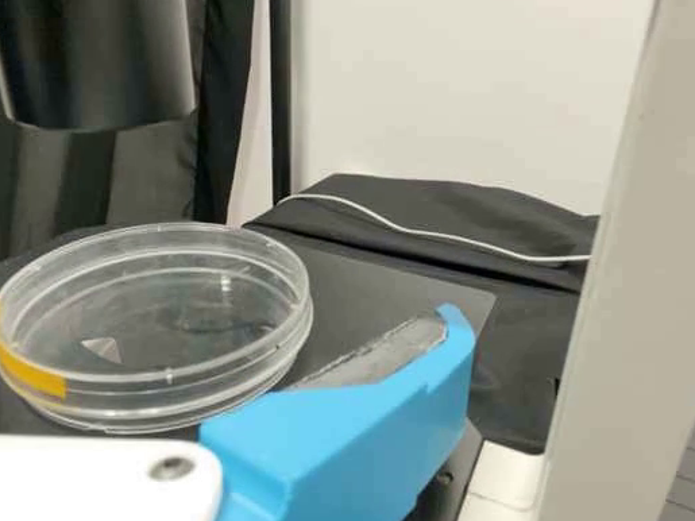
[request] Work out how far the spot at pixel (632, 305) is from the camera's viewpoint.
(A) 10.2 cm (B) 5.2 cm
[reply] (A) 10.2 cm
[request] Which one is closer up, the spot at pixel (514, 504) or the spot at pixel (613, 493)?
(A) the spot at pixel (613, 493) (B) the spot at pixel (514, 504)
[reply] (A) the spot at pixel (613, 493)
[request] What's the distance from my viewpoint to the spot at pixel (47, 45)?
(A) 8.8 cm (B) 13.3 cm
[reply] (B) 13.3 cm
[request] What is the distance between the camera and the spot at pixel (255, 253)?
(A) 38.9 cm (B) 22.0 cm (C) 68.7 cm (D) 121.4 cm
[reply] (B) 22.0 cm
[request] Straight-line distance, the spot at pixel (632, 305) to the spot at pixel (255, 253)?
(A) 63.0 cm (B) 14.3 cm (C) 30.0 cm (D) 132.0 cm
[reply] (B) 14.3 cm
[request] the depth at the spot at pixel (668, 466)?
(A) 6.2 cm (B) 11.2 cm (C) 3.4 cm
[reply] (B) 11.2 cm
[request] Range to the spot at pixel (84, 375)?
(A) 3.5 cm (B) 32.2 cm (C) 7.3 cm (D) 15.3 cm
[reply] (D) 15.3 cm
